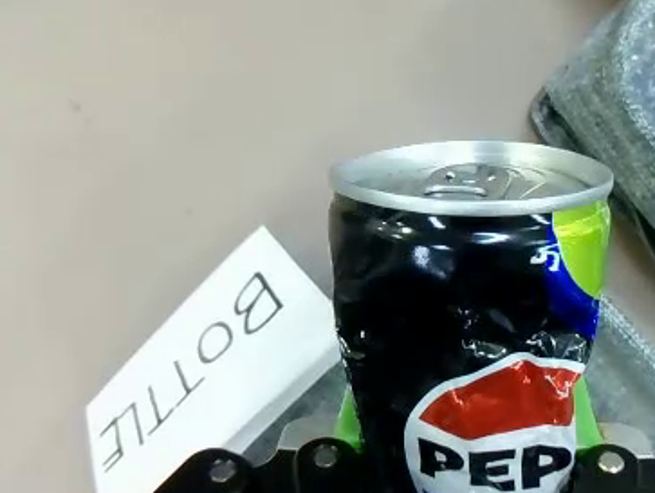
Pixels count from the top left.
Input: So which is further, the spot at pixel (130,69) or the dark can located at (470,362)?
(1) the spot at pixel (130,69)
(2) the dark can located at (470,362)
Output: 1
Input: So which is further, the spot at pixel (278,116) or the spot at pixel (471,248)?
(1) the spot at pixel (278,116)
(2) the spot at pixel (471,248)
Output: 1
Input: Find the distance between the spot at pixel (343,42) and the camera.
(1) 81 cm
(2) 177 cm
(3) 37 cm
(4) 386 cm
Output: 3
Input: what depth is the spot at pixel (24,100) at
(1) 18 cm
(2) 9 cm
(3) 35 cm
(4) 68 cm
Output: 3
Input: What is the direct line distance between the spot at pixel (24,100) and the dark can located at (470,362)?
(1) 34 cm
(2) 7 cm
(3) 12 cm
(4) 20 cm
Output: 1
